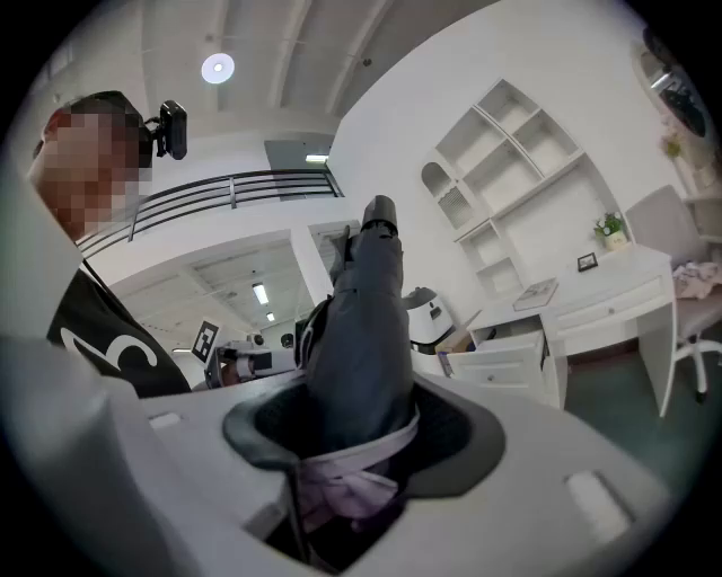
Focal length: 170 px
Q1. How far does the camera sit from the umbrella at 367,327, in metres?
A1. 0.089 metres.

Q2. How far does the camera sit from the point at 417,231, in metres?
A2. 1.693 metres.

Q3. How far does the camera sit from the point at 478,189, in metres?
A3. 1.036 metres.

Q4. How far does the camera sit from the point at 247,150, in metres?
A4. 2.315 metres.

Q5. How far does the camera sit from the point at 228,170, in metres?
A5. 2.008 metres.

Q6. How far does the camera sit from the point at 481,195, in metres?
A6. 1.020 metres.

